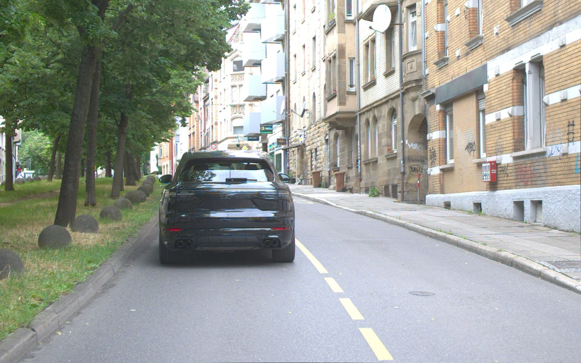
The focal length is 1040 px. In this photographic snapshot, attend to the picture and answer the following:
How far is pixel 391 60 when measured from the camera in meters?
39.9

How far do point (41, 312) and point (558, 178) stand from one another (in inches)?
573

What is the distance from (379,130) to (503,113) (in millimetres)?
18159

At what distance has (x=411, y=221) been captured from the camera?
24.5 meters

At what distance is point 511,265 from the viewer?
15.9 metres

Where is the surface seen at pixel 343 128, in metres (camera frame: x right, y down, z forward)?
(2.72, -2.45, 51.74)

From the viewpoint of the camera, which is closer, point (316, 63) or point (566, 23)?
point (566, 23)

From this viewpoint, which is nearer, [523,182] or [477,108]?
[523,182]

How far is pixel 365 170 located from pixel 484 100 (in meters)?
18.4

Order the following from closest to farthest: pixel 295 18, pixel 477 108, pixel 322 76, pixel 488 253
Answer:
pixel 488 253 < pixel 477 108 < pixel 322 76 < pixel 295 18

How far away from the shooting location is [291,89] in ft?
242

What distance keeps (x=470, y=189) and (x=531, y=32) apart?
23.0 feet

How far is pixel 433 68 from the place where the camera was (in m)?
33.1

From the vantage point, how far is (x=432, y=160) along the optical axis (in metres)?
36.0

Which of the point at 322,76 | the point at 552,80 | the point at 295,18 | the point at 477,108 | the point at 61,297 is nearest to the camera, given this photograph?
the point at 61,297

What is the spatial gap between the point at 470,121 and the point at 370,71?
15.5m

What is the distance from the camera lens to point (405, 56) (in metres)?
37.5

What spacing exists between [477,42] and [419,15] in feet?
24.4

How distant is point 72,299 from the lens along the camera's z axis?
419 inches

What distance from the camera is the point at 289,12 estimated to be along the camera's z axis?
70.1 metres

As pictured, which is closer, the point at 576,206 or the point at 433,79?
the point at 576,206

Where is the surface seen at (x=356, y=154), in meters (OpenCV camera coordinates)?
(3.16, -1.07, 47.96)

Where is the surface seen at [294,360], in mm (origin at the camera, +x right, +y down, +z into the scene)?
(46, 1424, 8120)
